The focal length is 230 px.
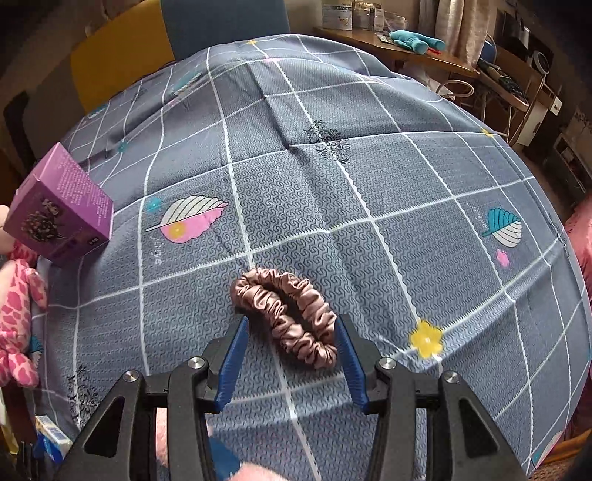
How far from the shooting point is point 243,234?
0.183m

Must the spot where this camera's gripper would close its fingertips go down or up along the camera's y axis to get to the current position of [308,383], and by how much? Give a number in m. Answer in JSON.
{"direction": "down", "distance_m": 0.044}

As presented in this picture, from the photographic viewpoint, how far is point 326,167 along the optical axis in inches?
7.92

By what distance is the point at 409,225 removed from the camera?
0.569 ft

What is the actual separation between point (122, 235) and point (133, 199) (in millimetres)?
50

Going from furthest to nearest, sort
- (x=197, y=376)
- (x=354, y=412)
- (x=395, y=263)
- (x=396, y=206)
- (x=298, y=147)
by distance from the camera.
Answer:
(x=298, y=147) > (x=396, y=206) > (x=395, y=263) > (x=354, y=412) > (x=197, y=376)

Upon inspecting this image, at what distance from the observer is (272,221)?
0.184 m

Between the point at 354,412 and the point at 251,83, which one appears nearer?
the point at 354,412

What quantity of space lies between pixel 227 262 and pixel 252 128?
0.172 m

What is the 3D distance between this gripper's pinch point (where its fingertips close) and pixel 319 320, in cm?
1.7

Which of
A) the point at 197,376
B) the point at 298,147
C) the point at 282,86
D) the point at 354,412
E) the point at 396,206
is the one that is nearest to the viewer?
the point at 197,376

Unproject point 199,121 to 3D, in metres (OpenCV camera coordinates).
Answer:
(-0.133, -0.198, 0.267)

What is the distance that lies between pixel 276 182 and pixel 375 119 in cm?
15.9

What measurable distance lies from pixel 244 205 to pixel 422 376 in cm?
18.0

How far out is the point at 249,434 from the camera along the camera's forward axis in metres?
0.116

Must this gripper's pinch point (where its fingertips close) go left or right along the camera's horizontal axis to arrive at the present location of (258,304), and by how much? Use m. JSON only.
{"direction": "left", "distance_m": 0.021}

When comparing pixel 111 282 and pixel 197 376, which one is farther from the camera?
pixel 111 282

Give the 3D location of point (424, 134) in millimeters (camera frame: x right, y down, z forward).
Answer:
(172, -160, 224)

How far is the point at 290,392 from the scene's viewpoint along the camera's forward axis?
129mm

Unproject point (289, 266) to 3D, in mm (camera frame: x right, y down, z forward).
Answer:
(-1, 6, 168)

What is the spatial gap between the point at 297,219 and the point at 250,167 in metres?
0.078

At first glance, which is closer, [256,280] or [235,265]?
[256,280]

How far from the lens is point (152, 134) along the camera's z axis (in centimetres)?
28.6

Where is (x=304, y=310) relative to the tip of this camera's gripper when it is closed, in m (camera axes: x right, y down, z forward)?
(0.007, -0.004, 0.008)

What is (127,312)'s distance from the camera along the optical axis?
0.160m

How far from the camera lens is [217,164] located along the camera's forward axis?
0.720 ft
